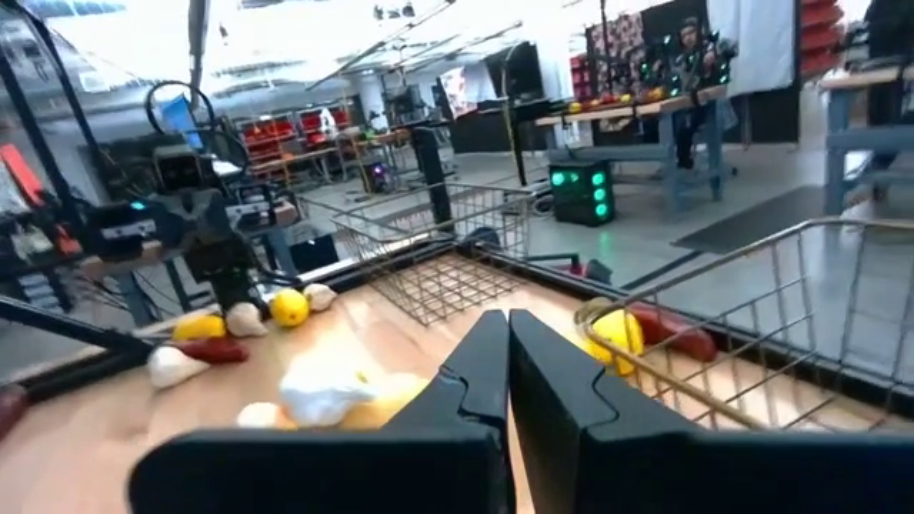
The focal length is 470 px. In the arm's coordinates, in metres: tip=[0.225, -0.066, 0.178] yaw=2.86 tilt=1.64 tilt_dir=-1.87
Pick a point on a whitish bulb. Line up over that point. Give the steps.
Whitish bulb: pixel (332, 384)
Going straight down, the gripper lands: below the image
Gap right in the image ≈ -0.124 m
Gap up in the image ≈ 0.197 m
Image right, in the arm's axes = (cos(yaw), sin(yaw)) = (cos(2.86), sin(2.86)) = (-0.961, 0.278)
Image up, in the arm's axes = (-sin(yaw), cos(yaw)) = (-0.278, -0.961)
Move = gap right × image right + gap up × image up = -0.124 × (-0.961, 0.278) + 0.197 × (-0.278, -0.961) = (0.064, -0.224) m
Target = tip + move = (0.225, -0.066) + (0.064, -0.224) = (0.289, -0.290) m
Distance to move = √(0.064² + (-0.224)²) = 0.233 m
Already lined up (within 0.02 m)? 0.233 ≥ 0.02, so no
